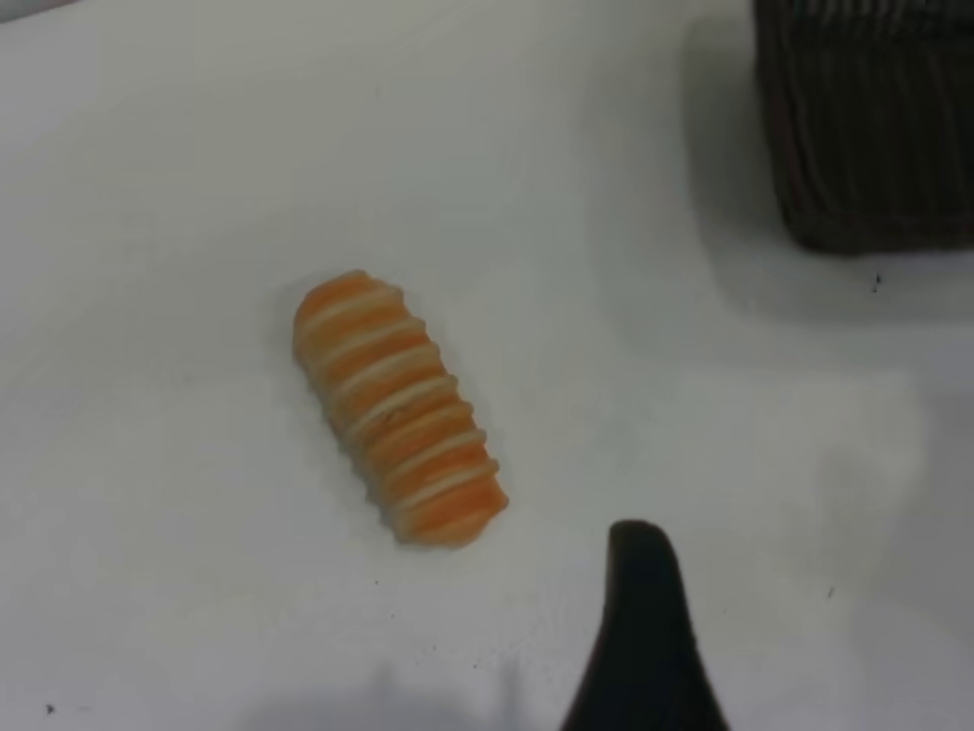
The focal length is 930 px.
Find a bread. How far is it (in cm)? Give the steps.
Pixel: (399, 408)
Opposite edges: (322, 283), (474, 537)
Size in pixels = √((474 − 322)² + (537 − 283)²) = 296 px
Physical size ≈ 14.7 cm
Depth = focal length × physical size ÷ size in pixels = 930 × 14.7 ÷ 296 = 46.2 cm
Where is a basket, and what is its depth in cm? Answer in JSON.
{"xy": [875, 128], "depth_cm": 55.8}
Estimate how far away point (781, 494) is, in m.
0.489
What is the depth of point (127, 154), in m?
0.512
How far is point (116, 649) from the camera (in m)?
0.431
